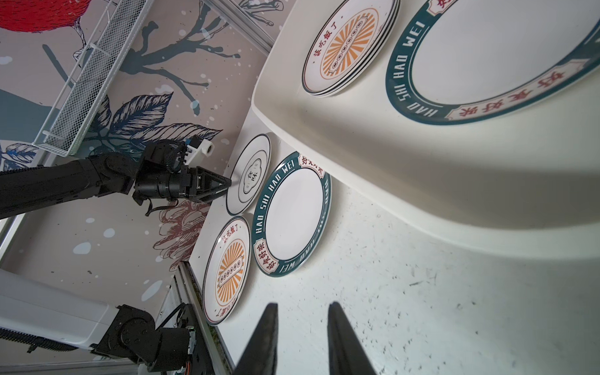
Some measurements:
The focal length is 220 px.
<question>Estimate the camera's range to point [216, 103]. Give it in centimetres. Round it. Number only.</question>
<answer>72</answer>
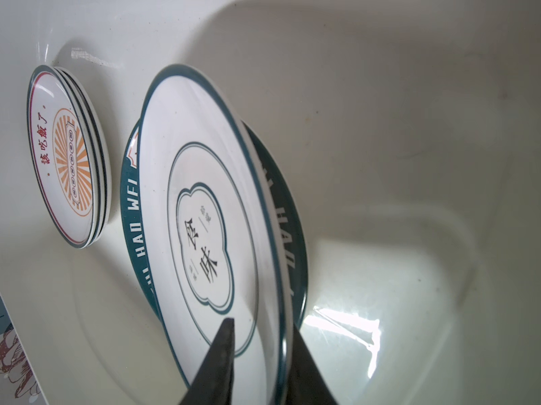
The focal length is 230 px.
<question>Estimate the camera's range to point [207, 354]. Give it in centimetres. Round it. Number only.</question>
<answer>7</answer>
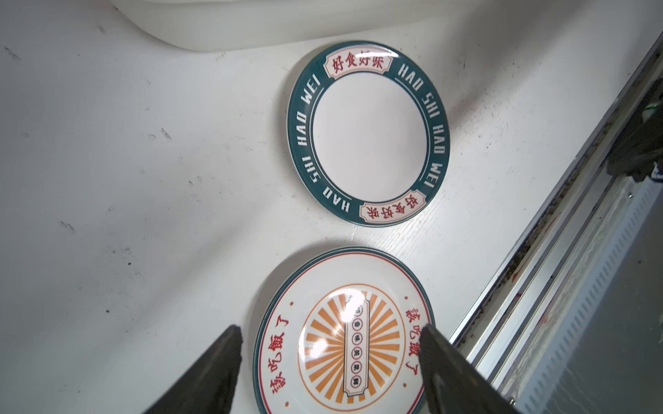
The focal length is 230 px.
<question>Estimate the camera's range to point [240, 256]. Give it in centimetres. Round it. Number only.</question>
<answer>21</answer>
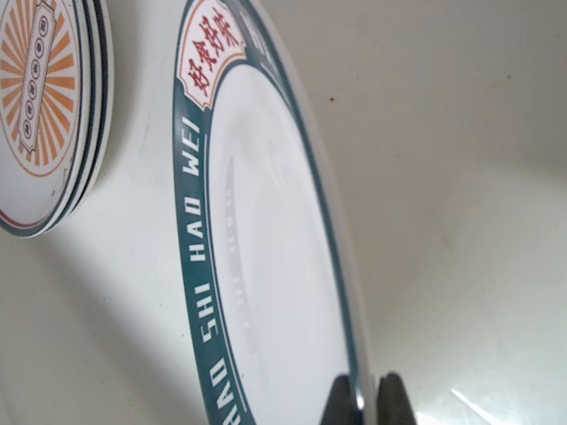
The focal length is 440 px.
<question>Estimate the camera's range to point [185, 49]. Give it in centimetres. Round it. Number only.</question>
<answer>18</answer>
